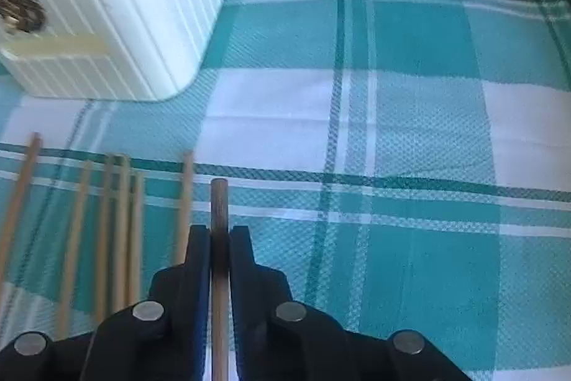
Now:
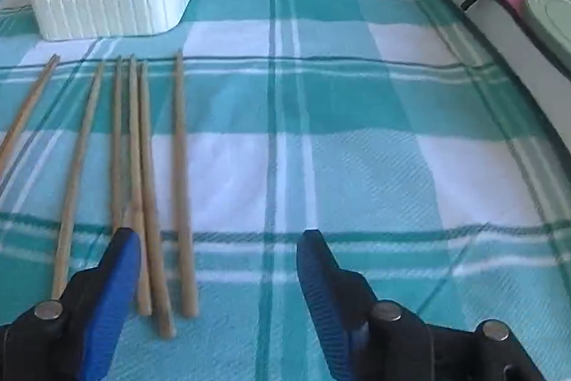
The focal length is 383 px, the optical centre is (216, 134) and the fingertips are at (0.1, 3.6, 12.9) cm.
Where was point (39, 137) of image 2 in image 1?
[19, 300]
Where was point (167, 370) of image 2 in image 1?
out of view
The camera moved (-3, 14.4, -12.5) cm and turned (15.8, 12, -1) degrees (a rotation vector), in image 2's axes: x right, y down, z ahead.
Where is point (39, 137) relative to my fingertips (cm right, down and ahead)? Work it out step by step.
Match in image 1: (19, 300)
Lens distortion: too large to triangulate
Depth ≈ 26.0 cm
Right of the camera ≈ -13.0 cm
Down from the camera ≈ 0.2 cm
From the fingertips = (right, down, depth) - fingertips = (-13.0, 0.2, 26.0) - (0.1, 3.6, 12.9) = (-13.1, -3.4, 13.1) cm
Between the fingers? no
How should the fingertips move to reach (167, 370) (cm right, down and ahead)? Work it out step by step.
Match in image 1: out of view, so can't triangulate
Depth ≈ 13.9 cm
Right of the camera ≈ -2.1 cm
Down from the camera ≈ 10.0 cm
From the fingertips = (right, down, depth) - fingertips = (-2.1, 10.0, 13.9) - (0.1, 3.6, 12.9) = (-2.2, 6.4, 1.0) cm
Between the fingers? no
